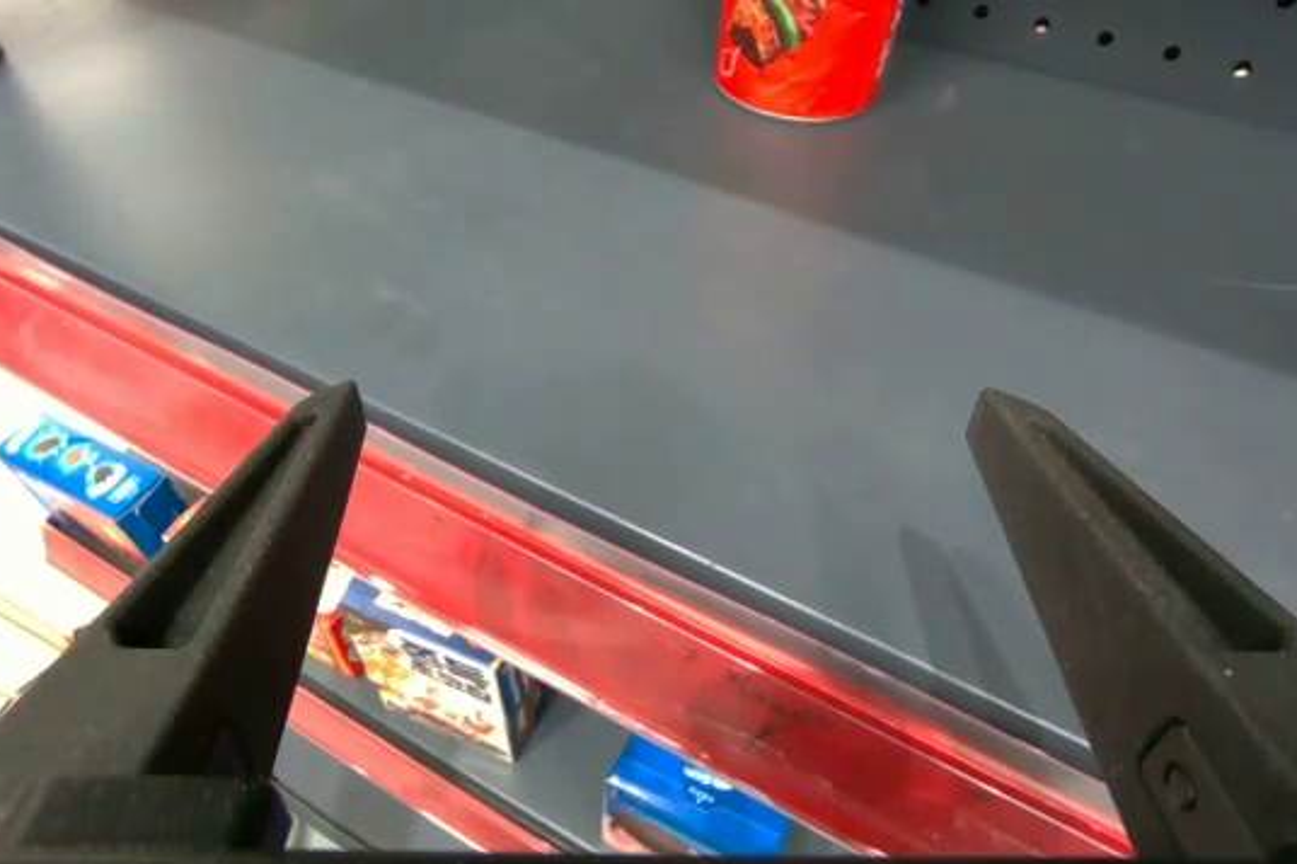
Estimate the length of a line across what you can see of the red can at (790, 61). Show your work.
Real span ≈ 6.1 cm
Opposite edges: (717, 61), (886, 61)
Apparent span = 886 − 717 = 169 px
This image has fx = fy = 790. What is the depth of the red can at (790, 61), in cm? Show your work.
Distance from the camera = focal length × real span / apparent span = 790 × 6.1 / 169 = 28.5 cm
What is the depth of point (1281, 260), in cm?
23.2
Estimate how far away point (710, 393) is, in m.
0.199
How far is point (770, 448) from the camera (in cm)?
18.9
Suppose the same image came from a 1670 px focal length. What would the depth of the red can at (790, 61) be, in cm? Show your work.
Distance from the camera = focal length × real span / apparent span = 1670 × 6.1 / 169 = 60.3 cm
